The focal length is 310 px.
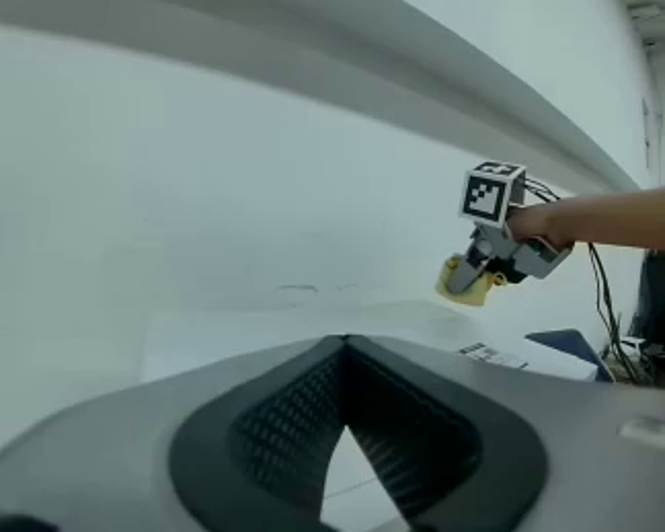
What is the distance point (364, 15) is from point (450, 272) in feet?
1.593

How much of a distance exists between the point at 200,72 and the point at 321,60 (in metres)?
0.230

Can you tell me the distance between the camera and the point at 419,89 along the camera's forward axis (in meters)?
0.623

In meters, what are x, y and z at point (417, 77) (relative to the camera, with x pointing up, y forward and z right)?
(0.432, 0.615, 0.203)

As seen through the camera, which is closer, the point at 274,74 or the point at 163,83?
the point at 163,83

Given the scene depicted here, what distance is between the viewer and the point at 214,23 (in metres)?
0.387

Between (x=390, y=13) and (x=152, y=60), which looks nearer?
(x=152, y=60)

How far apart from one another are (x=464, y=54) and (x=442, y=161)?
257mm

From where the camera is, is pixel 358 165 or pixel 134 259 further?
pixel 358 165

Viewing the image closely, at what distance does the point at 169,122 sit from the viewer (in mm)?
402

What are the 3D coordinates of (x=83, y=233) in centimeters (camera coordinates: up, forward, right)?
(3.0, 38.0, -36.1)

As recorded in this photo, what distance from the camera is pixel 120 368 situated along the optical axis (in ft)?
1.455

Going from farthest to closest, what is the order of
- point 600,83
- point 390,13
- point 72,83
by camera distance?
point 600,83, point 390,13, point 72,83

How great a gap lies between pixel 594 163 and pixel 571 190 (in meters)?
0.242

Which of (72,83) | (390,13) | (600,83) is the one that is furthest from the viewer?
(600,83)

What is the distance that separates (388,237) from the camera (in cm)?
65.3

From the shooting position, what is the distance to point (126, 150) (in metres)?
0.383

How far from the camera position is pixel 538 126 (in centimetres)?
85.8

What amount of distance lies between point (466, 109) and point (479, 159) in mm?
142

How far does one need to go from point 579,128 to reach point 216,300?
1232 mm

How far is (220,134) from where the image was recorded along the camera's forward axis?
44.4 centimetres

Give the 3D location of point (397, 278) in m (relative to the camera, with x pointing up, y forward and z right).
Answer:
(-0.029, 0.686, 0.142)

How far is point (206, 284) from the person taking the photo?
487 mm
